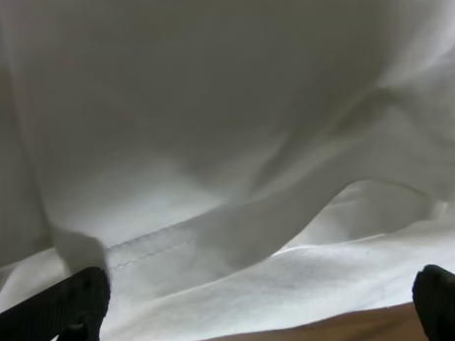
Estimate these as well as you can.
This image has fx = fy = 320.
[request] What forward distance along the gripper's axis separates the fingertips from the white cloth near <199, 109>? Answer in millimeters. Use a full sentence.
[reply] The forward distance from the fingertips along the tool axis to the white cloth near <199, 109> is 26 mm.
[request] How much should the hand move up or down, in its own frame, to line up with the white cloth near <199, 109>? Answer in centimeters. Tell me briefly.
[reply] Move the gripper 4.6 cm up.
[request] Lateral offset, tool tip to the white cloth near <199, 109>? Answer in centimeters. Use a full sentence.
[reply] The lateral offset of the white cloth near <199, 109> from the gripper fingertips is 1.9 cm to the left.
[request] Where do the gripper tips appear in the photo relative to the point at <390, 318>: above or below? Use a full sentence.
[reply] In the photo, the gripper tips are above the point at <390, 318>.
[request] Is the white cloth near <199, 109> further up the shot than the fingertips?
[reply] Yes.
